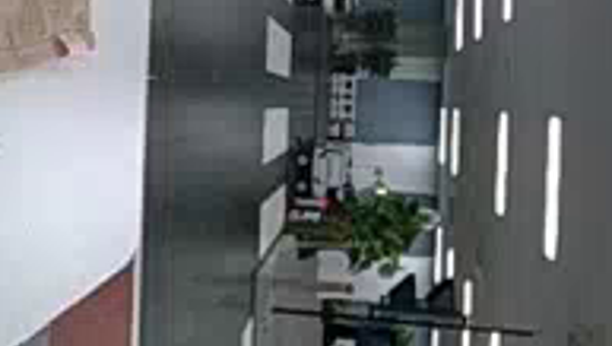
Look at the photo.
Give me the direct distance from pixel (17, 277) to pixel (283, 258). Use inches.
Approx. 313.3 in
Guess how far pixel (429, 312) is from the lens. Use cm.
Approx. 667.3 cm
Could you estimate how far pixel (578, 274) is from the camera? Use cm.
Approx. 571.2 cm
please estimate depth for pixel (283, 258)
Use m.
Approx. 8.361 m
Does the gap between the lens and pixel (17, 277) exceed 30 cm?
Yes
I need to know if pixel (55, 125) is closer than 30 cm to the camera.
No
